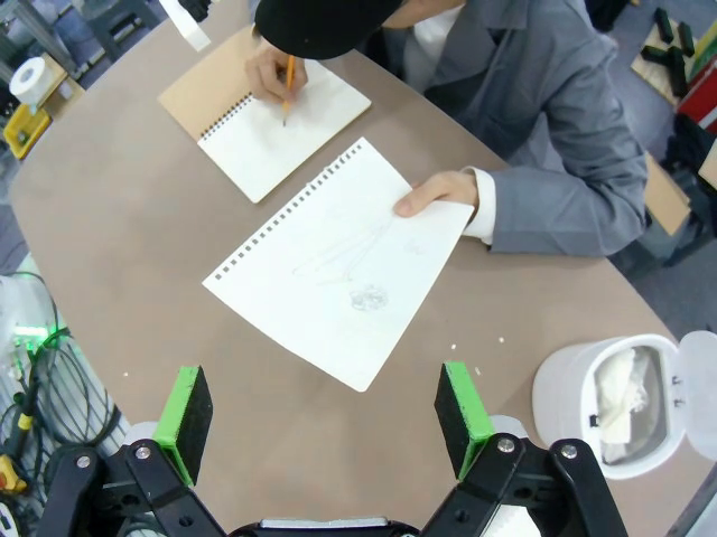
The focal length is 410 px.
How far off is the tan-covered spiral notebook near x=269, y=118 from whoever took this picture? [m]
0.527 m
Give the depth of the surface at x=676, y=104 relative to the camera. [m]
1.446 m
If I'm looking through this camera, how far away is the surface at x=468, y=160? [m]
0.498 m
